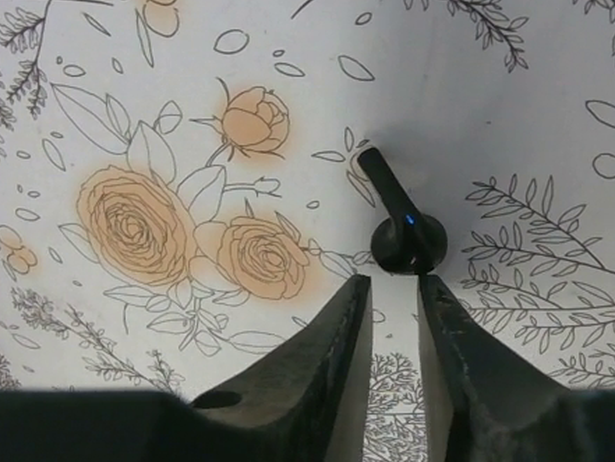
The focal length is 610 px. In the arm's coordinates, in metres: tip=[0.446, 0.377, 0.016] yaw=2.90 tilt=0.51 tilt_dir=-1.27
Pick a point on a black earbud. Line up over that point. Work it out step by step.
Black earbud: at (410, 242)
Spot straight below the gripper: (399, 279)
Error right in the image ≈ 0.003 m
Error up in the image ≈ 0.012 m
Image right, in the arm's axes = (cos(yaw), sin(yaw)) = (cos(2.90), sin(2.90)) = (-0.971, 0.239)
Image up, in the arm's axes = (-sin(yaw), cos(yaw)) = (-0.239, -0.971)
Move = error right * image right + error up * image up = 0.003 * (-0.971, 0.239) + 0.012 * (-0.239, -0.971) = (-0.006, -0.011) m
Goal = tip + move = (0.446, 0.377) + (-0.006, -0.011) = (0.440, 0.366) m
Distance to move = sqrt((-0.006)^2 + (-0.011)^2) = 0.013 m
Lined up to begin with (within 0.02 m)? 0.013 < 0.02, so yes
